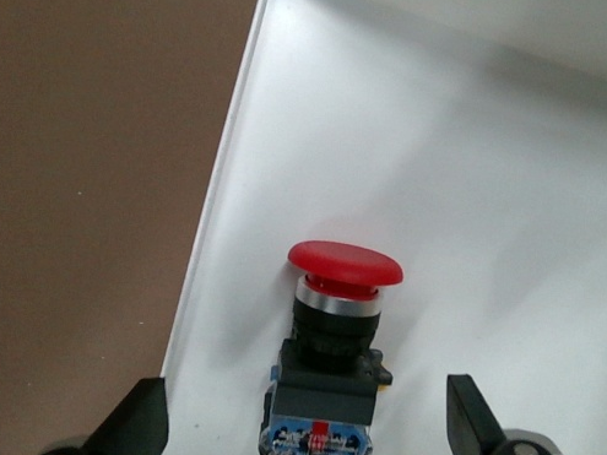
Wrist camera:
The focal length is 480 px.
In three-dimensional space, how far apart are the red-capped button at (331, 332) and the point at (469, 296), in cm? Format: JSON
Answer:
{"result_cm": 6.4}
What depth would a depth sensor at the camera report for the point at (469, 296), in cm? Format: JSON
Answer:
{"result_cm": 18.1}
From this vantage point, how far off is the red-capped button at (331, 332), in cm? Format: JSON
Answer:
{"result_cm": 15.1}
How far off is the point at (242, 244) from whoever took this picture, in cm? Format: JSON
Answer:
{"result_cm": 17.0}
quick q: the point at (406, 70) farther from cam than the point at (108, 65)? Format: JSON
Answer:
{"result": false}
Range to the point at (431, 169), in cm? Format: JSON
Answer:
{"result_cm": 17.4}
